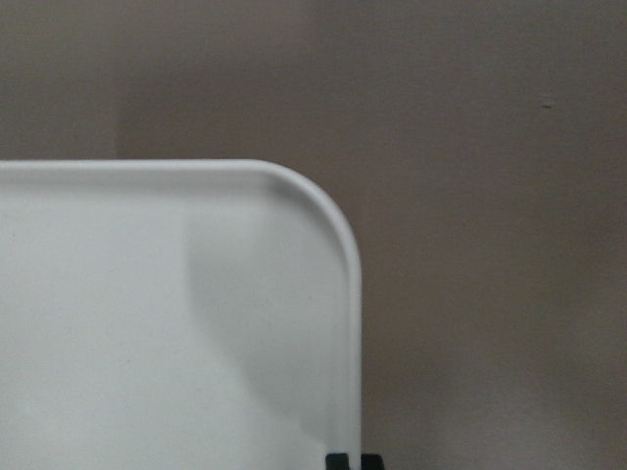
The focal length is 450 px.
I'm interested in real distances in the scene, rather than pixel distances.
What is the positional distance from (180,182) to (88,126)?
0.131 metres

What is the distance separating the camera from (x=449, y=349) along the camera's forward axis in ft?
0.808

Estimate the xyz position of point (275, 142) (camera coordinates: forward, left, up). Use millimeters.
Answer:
(256, 22, 51)

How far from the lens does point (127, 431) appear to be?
20.0cm

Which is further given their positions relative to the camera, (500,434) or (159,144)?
(159,144)

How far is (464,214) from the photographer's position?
0.231 meters

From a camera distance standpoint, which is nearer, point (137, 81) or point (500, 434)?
point (500, 434)

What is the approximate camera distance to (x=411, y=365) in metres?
0.254

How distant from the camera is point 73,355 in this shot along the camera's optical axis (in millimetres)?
203

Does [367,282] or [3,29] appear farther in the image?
[3,29]

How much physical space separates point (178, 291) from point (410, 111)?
0.469 ft

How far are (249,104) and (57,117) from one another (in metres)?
0.141

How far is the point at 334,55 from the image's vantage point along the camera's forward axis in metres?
0.237

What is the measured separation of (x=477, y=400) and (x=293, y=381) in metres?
0.112

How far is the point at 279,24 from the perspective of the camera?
0.243 meters

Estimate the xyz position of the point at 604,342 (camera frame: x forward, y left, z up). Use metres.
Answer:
(0.221, -0.142, -0.053)

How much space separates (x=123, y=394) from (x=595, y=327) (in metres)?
0.224

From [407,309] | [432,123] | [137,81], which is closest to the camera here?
[432,123]

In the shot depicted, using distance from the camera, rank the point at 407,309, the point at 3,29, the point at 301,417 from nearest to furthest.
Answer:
the point at 301,417
the point at 407,309
the point at 3,29

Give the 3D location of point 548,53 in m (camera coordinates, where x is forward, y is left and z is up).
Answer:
(0.207, -0.107, 0.083)

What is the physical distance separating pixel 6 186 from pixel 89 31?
124mm

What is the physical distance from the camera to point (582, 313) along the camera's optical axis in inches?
8.73

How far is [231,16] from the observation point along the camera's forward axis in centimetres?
25.0
